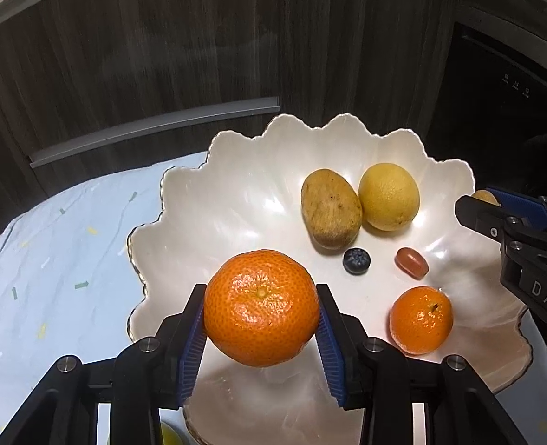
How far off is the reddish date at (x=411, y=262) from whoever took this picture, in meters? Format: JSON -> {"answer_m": 0.208}
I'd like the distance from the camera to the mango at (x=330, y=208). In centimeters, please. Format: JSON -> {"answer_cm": 22.0}
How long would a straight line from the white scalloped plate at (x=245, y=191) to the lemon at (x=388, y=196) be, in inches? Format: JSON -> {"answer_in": 4.8}
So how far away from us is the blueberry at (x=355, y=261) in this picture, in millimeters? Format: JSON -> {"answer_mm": 211}
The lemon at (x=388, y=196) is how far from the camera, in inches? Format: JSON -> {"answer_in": 8.4}
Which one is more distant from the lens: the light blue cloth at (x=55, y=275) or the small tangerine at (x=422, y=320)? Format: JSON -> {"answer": "light blue cloth"}
